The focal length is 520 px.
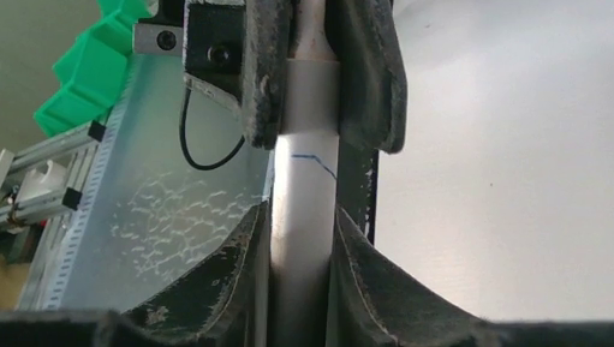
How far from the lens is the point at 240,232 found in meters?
0.12

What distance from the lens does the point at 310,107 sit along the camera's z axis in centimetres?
9.5

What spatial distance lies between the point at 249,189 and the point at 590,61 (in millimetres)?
343

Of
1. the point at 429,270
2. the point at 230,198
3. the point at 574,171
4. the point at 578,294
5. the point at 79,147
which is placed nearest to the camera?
the point at 578,294

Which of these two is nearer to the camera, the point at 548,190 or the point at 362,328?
the point at 362,328

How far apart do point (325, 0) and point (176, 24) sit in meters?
0.08

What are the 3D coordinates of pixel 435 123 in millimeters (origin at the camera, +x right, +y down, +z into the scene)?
(115, -45, 464)

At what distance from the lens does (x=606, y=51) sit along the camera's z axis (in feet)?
1.31

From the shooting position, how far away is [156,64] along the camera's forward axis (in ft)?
2.76

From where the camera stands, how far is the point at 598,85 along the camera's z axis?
39.0 cm

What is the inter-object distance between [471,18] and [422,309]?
469mm

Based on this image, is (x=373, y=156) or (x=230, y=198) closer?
(x=373, y=156)

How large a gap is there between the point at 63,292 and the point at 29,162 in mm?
353

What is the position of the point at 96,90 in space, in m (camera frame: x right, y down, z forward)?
(-0.342, -0.135, 0.832)

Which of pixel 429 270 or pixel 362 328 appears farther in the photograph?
pixel 429 270

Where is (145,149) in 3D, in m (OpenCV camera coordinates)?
(-0.229, -0.035, 0.734)

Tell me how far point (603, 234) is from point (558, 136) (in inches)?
3.32

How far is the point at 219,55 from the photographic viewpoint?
14.1 cm

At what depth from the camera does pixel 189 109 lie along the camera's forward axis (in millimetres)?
716

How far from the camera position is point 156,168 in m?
0.69

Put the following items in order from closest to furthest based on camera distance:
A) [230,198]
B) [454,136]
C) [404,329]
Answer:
[404,329] < [454,136] < [230,198]

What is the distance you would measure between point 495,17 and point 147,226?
462 mm

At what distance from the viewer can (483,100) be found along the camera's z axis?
0.44 m
